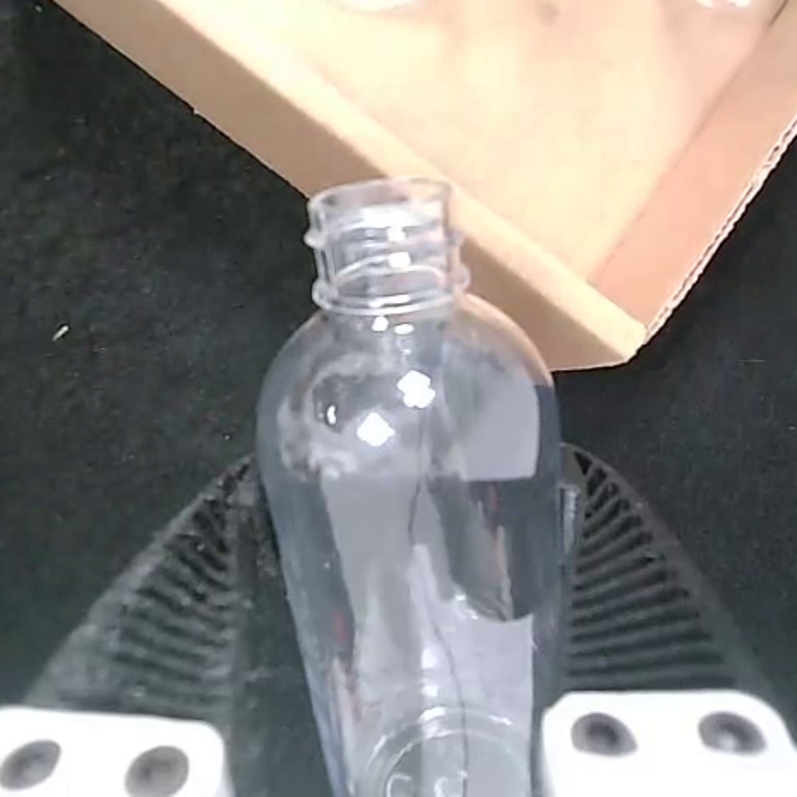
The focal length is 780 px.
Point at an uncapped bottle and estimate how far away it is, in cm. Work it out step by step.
Position in the image: (400, 403)
Edge pixels: (264, 488), (563, 488)
Apparent size = 563 - 264 = 299 px
Actual size ≈ 4.4 cm
Depth = focal length × actual size / apparent size = 780 × 4.4 / 299 = 11.5 cm
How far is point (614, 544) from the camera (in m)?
0.107
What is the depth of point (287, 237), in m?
0.180
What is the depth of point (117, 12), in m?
0.149
